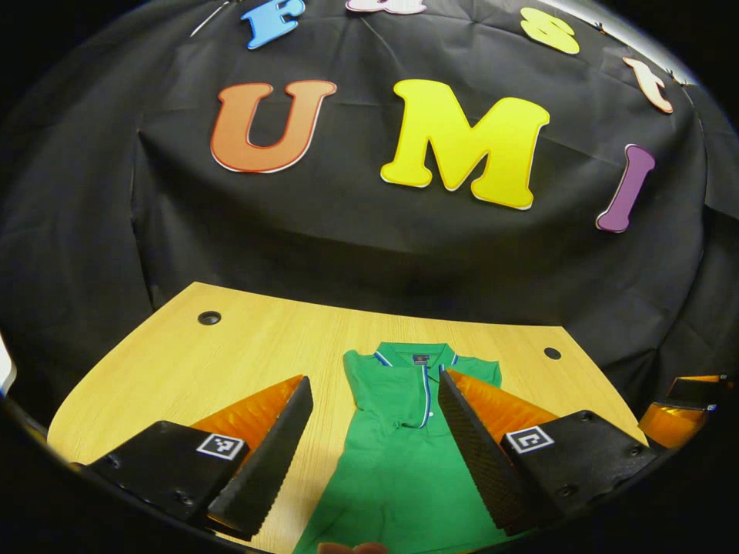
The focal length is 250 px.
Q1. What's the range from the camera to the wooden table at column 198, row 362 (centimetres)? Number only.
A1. 32.7

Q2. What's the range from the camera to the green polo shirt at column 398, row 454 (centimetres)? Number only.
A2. 23.8

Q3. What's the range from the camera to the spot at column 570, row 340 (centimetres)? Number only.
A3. 54.7

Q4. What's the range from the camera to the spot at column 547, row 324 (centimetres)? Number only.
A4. 59.9

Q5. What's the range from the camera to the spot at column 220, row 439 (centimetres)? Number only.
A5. 5.6

